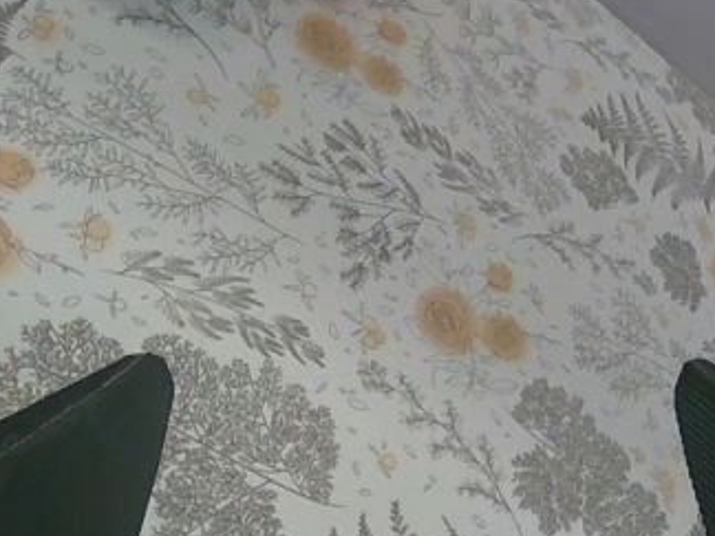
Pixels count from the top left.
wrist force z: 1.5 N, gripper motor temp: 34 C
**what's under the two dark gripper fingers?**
a pale surface with a plant and flower print

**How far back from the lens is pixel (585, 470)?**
48.7 centimeters.

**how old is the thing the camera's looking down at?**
Can't tell its age from the photo.

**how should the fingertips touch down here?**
lightly, without dragging or scraping

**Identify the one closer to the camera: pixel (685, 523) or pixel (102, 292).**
Pixel (102, 292).

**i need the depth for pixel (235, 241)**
43.0 centimeters.

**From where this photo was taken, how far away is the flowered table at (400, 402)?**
44.2 centimeters.

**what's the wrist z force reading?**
The wrist z force reads 1.5 N.

